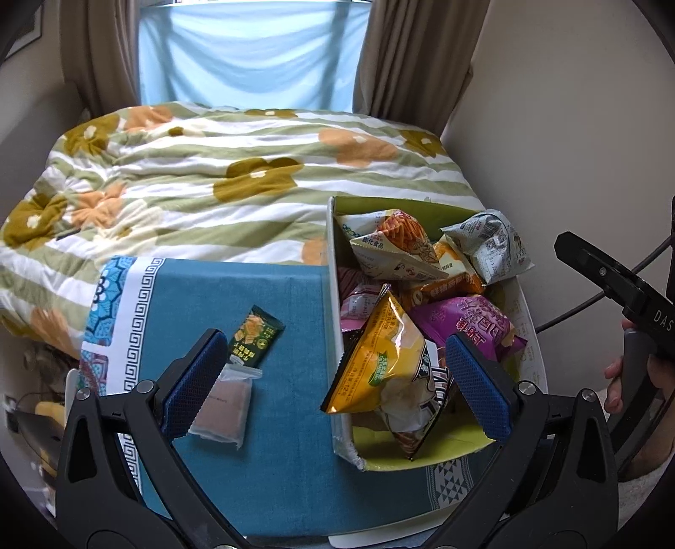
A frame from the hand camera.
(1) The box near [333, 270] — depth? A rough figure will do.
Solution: Somewhere near 24 centimeters.
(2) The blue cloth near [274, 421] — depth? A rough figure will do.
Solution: Somewhere near 26 centimeters.
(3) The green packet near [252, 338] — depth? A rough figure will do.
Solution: Somewhere near 31 centimeters.
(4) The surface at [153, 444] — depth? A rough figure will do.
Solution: Somewhere near 4 centimeters.
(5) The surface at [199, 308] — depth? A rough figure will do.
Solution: Somewhere near 32 centimeters.
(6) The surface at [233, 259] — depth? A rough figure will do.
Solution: Somewhere near 55 centimeters.
